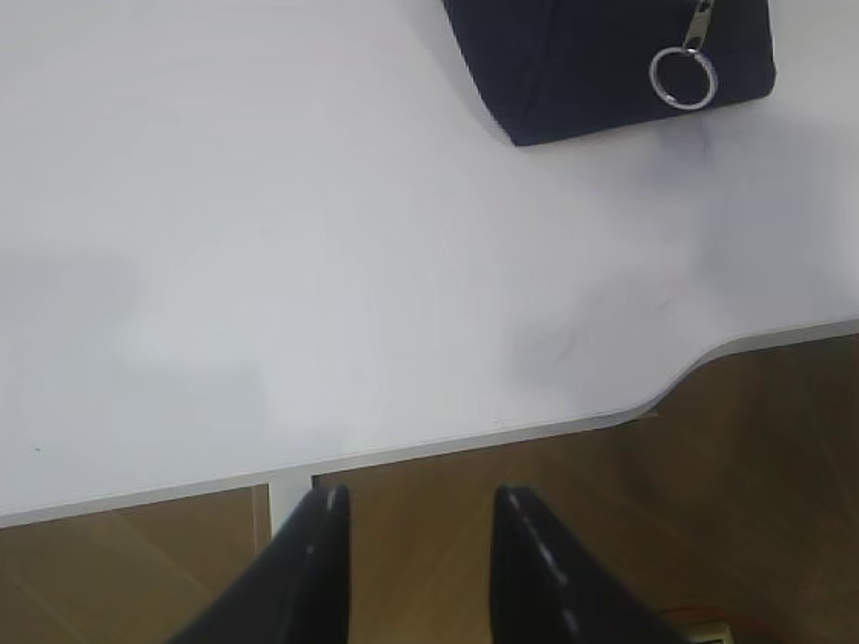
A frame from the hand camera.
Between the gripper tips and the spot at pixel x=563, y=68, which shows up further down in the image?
the gripper tips
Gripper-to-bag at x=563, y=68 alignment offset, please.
right by 6.7 cm and up by 6.9 cm
